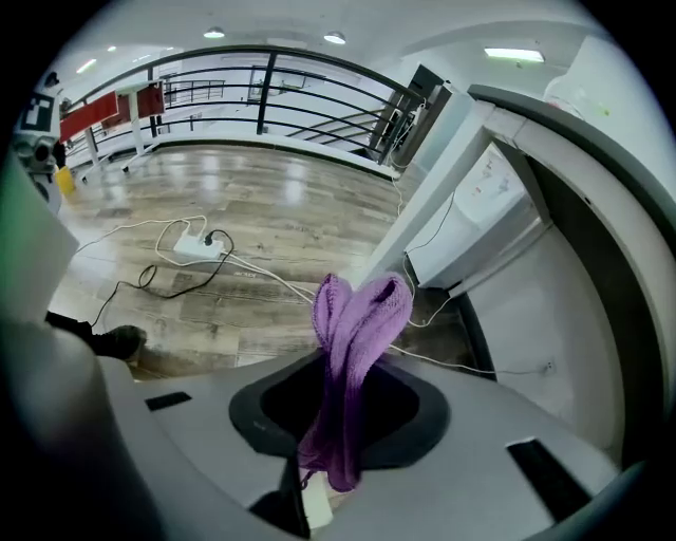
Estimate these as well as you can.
<question>Quick one: depth of the surface at (x=344, y=211)? I need it in millimetres. Tell me briefly.</question>
<answer>The surface at (x=344, y=211) has a depth from the camera of 1058 millimeters.</answer>
<question>How far is the surface at (x=213, y=188) from me, looking through this camera? I need it in millimetres. Tell me briefly.</question>
<answer>In camera coordinates, the surface at (x=213, y=188) has a depth of 795 millimeters.</answer>
<question>please estimate depth for the surface at (x=367, y=325)
I need it in millimetres. Tell me briefly.</question>
<answer>In camera coordinates, the surface at (x=367, y=325) has a depth of 91 millimeters.</answer>
